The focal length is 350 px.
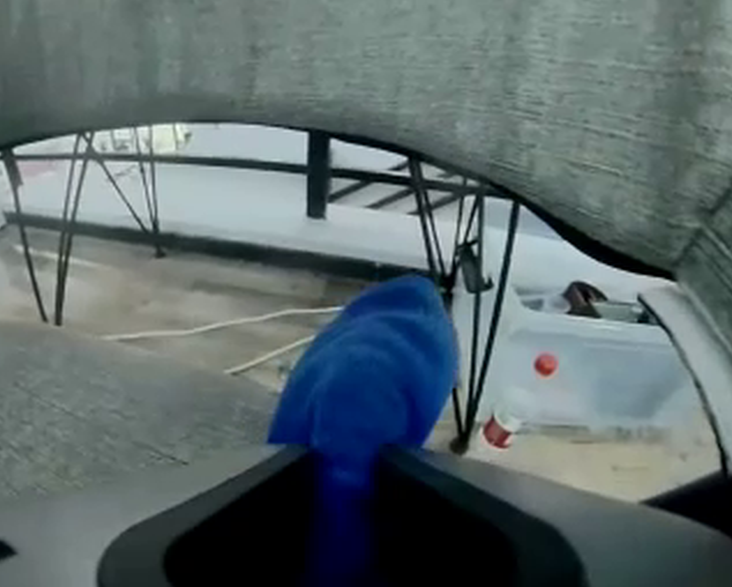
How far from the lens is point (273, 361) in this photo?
712mm

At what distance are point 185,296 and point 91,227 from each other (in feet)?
1.806

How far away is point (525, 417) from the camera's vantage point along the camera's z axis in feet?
1.743

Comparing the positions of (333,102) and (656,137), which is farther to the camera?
(333,102)

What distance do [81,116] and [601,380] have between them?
2.364 feet

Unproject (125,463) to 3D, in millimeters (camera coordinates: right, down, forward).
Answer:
(-90, 66, 109)

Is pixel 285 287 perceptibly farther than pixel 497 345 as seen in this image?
Yes

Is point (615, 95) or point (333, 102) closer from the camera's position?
point (615, 95)

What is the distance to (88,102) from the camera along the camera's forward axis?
16.0 cm

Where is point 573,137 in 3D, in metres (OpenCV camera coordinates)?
(0.060, -0.044, 0.086)

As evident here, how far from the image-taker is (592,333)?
445mm

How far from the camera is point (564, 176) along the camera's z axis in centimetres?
9.3

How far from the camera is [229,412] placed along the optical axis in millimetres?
143

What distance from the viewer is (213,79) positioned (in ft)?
0.519

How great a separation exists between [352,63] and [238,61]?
0.066 m

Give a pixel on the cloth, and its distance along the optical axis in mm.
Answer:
[363,370], 116 mm

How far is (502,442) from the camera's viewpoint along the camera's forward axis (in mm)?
548

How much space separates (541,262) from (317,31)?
36.81 inches
